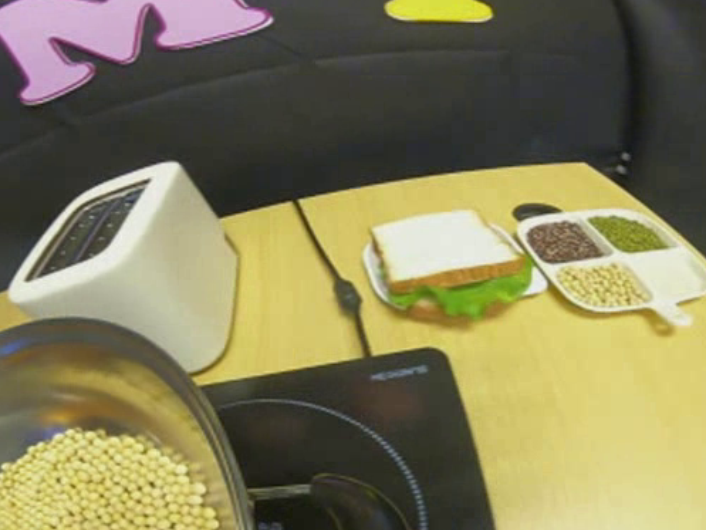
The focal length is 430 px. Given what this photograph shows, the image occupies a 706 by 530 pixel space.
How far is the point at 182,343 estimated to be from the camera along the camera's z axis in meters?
0.30

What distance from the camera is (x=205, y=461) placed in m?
0.16

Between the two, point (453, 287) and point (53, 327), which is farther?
point (453, 287)

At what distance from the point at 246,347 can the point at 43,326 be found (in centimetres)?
18.9

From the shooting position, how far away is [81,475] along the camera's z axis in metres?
0.16

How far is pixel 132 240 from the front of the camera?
0.25 m

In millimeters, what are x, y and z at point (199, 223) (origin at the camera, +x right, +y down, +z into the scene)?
(-129, -47, 356)

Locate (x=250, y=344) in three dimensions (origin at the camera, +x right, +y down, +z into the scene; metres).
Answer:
(-0.083, 0.072, 0.339)

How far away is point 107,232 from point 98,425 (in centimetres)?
15.6

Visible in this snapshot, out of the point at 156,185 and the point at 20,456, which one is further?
the point at 156,185

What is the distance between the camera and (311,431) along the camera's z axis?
213 millimetres

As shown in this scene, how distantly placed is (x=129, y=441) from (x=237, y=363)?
15.2 centimetres

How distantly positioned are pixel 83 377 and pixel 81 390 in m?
0.01

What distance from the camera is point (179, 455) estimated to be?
16.8 centimetres

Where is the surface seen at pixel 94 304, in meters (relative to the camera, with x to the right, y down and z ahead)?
(-0.171, 0.018, 0.250)

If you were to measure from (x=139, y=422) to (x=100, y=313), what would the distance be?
117 mm

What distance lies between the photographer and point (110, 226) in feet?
0.90

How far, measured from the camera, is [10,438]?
16.9 cm

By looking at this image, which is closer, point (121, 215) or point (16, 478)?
point (16, 478)

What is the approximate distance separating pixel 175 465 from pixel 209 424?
3.13 inches

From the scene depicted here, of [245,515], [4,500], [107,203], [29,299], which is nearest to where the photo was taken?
[245,515]

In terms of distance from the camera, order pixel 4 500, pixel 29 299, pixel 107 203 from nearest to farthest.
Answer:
pixel 4 500
pixel 29 299
pixel 107 203

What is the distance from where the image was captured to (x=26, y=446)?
171mm
